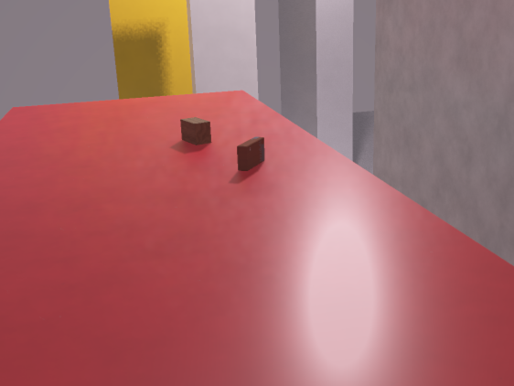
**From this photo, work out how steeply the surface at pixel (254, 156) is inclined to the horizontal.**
90 deg

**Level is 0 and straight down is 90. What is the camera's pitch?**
17 deg

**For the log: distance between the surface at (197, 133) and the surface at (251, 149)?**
17.6 centimetres

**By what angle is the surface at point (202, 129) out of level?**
90 deg

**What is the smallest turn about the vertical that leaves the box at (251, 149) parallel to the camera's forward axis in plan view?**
24 deg

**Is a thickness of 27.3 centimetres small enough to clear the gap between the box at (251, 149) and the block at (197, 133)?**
no

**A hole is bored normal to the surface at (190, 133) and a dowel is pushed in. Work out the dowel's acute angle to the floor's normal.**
90 deg

